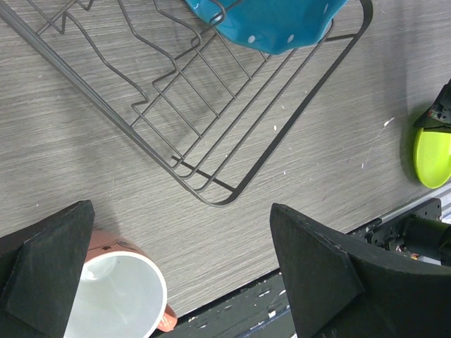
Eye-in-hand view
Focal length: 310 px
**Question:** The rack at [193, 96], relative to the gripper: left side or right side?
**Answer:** right

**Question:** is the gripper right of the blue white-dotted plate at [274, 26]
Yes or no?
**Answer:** no

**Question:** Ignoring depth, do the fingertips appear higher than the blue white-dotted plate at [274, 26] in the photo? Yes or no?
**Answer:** no

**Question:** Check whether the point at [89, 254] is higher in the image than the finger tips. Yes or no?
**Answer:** no

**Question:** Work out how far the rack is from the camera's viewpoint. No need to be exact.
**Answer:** 13 inches

